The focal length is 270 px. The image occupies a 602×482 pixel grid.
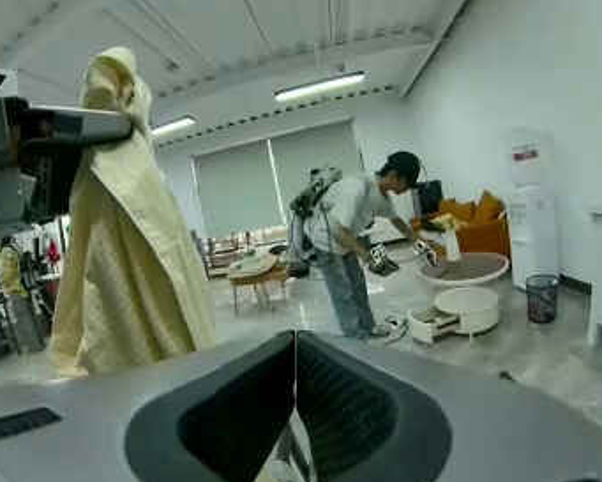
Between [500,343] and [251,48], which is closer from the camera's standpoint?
[500,343]

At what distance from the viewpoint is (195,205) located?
4.51 metres

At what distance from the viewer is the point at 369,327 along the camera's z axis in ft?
6.10

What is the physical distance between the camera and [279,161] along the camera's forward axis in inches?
170.14

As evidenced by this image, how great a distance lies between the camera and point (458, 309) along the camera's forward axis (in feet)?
5.25

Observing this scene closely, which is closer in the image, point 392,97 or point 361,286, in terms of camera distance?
point 361,286

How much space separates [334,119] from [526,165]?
3.13 m

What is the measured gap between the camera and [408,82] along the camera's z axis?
356.3 centimetres

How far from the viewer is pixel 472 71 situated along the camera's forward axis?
218.7 cm

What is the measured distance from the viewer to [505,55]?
1632 millimetres

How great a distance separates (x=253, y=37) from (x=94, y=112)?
2891 mm

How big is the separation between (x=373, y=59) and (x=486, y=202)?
240.4cm

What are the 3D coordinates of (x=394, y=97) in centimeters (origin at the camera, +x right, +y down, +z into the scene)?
(161.0, -240.3, 399.2)

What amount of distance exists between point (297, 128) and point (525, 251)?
144.08 inches

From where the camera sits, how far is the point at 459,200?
3347mm

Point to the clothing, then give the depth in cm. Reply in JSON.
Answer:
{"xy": [115, 235], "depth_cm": 20.0}

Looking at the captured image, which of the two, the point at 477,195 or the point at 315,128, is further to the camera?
the point at 315,128

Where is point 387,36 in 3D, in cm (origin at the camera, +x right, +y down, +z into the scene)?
(105.0, -241.8, 254.7)
